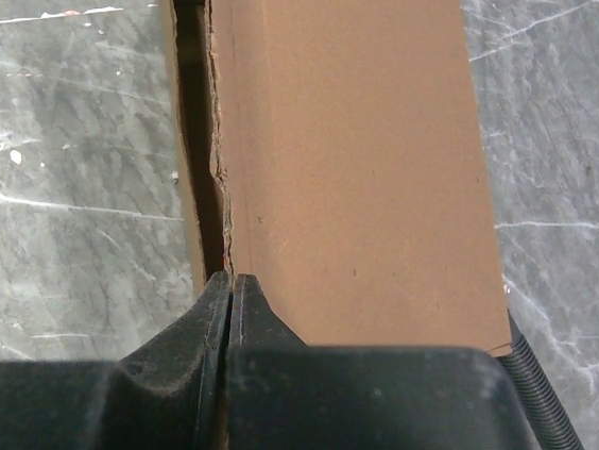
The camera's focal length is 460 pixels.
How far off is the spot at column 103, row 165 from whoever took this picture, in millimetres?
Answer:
276 mm
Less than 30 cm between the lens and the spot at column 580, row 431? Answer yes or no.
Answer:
No
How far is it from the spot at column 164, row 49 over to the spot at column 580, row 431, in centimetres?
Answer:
43.0 cm
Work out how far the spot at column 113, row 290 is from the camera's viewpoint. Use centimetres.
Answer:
26.9 cm
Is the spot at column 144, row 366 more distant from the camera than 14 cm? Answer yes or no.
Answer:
No
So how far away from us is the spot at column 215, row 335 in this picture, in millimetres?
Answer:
91 mm
